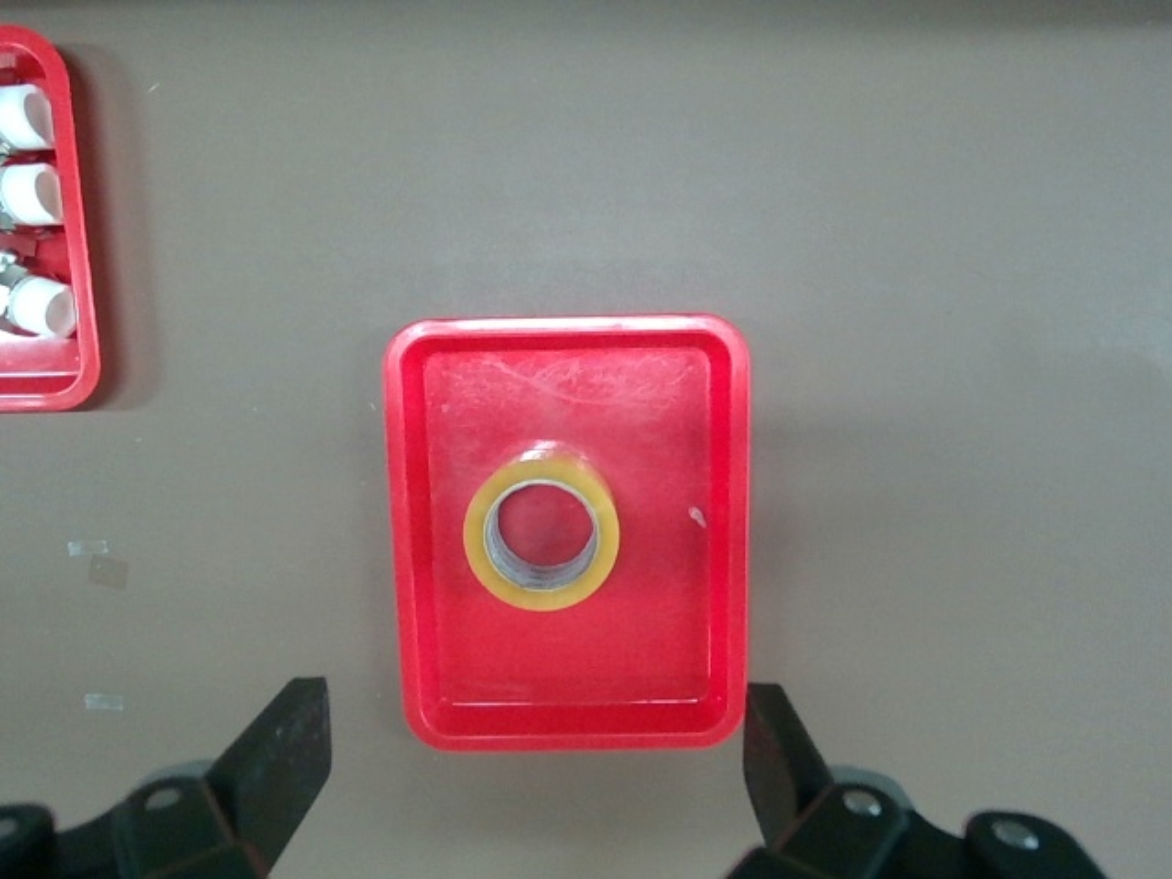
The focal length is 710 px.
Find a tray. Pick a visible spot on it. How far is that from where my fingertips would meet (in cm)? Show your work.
Where the fingertips would meet: at (543, 700), depth ≈ 16.4 cm
Tray: at (550, 669), depth ≈ 57.1 cm
Ahead = object depth - fingertip depth = 57.1 - 16.4 = 40.7 cm
Right of the fingertips ≈ -2.2 cm
Down from the fingertips ≈ 12.3 cm
Total distance = √(ahead² + right² + down²) = √(40.7² + (-2.2)² + 12.3²) = 42.6 cm
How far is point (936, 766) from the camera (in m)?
0.579
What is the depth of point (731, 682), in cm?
54.2
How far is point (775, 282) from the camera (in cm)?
52.9
